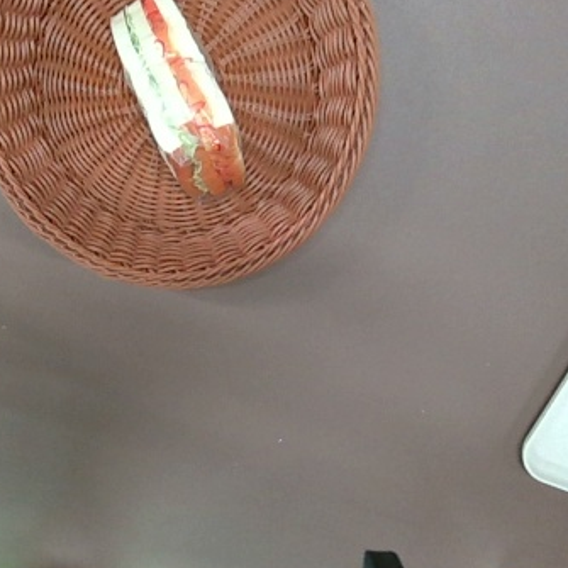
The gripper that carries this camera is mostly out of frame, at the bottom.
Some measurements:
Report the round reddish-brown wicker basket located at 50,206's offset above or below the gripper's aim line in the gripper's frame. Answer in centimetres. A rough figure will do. Move the gripper 10 centimetres up.
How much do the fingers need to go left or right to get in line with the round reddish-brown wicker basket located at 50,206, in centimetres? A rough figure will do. Looks like 12 centimetres left.
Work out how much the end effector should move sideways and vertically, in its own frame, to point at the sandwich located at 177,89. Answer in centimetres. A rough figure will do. It's 2 centimetres left and 17 centimetres up in the gripper's frame.
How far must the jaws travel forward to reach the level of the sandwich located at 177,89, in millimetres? About 278 millimetres along the axis.
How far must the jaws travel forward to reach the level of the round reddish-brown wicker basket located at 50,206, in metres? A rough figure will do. Around 0.37 metres to go.
